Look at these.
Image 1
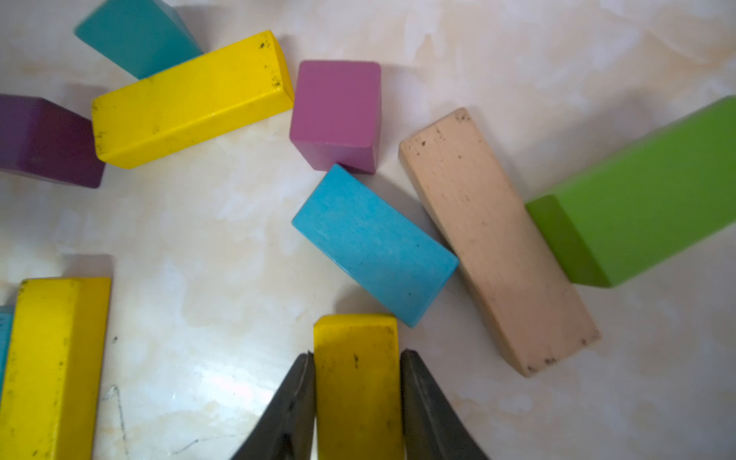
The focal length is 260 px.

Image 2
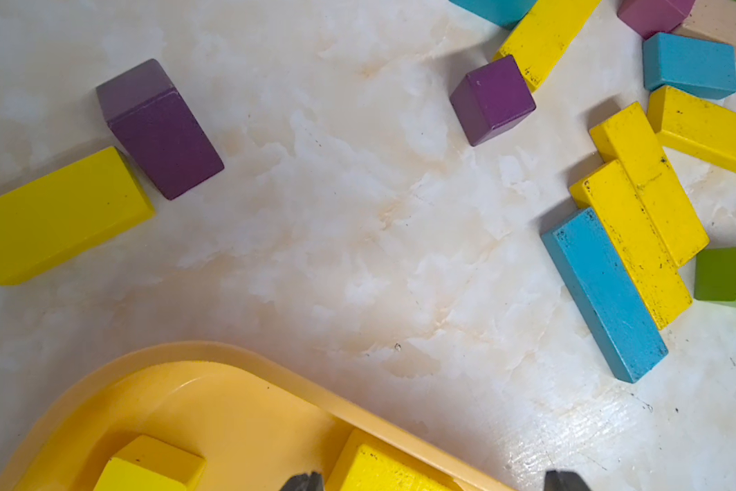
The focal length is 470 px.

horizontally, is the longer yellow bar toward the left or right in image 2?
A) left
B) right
B
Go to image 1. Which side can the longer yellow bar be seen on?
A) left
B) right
A
